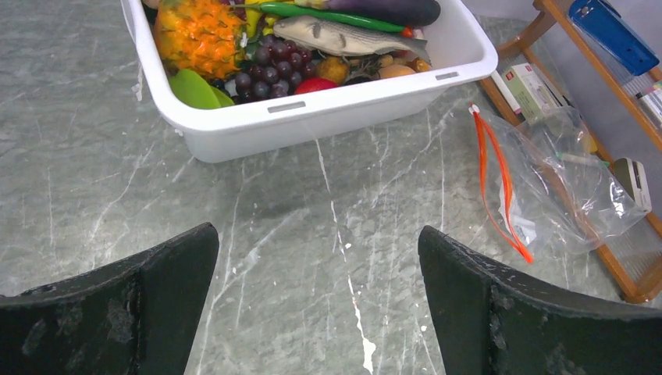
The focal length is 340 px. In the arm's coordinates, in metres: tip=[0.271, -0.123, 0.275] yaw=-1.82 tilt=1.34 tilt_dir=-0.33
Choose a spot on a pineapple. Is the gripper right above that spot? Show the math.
Pineapple: at (198, 26)
Spot straight below the gripper: (252, 299)
Error right in the picture ~ -0.099 m
Error up in the picture ~ 0.271 m
Picture right, in the arm's axes = (cos(yaw), sin(yaw)) = (cos(-1.82), sin(-1.82)) = (-0.247, -0.969)
Picture up, in the arm's axes = (-sin(yaw), cos(yaw)) = (0.969, -0.247)
Move = error right * picture right + error up * picture up = -0.099 * (-0.247, -0.969) + 0.271 * (0.969, -0.247) = (0.287, 0.029) m
Goal = tip + move = (0.271, -0.123) + (0.287, 0.029) = (0.558, -0.094) m
Distance to move = sqrt(0.287**2 + 0.029**2) = 0.288 m
Lined up (within 0.02 m)? 0.288 >= 0.02, so no
